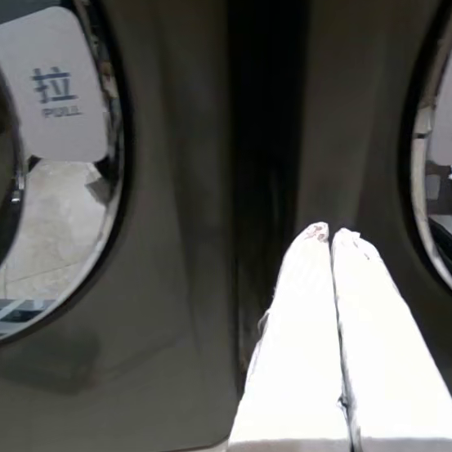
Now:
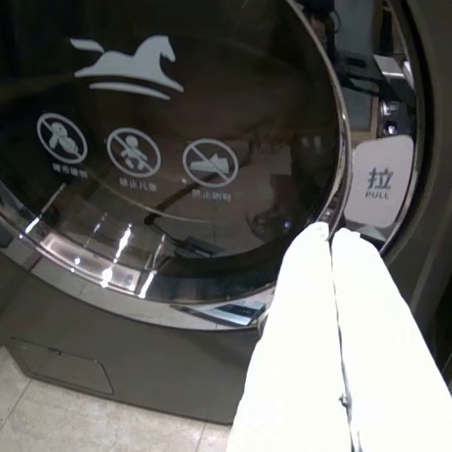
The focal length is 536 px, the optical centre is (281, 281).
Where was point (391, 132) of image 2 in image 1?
[34, 0]
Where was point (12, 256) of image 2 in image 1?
out of view
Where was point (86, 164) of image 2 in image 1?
out of view
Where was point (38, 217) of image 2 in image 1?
out of view
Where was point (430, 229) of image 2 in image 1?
[166, 151]
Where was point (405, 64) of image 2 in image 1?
out of view
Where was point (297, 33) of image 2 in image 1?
out of view
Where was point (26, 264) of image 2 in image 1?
out of view
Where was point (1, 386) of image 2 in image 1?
out of view
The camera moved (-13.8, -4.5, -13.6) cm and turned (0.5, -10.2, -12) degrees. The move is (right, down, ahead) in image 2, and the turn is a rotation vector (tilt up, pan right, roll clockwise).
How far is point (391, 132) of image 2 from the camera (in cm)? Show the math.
Match in image 1: (34, 0)
Lens distortion: small
Corrected for the turn = (34, 0) rotated by (-0.5, 10.2, 12) degrees = (200, -12)
Shift in x = 200 − 391 = -191 px
Pixels from centre = 200 − 281 = -81 px
Depth = (focal length × move right − pixels from centre × move ahead) / shift = (536 × (-13.8) − (-81) × (-13.6)) / (-191) = (-7396.8 − 1101.6) / (-191) = -8498.4 / (-191) = 44.5 cm
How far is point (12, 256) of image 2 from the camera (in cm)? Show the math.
Match in image 1: out of view, so can't triangulate
Depth by eye ≈ 64.6 cm
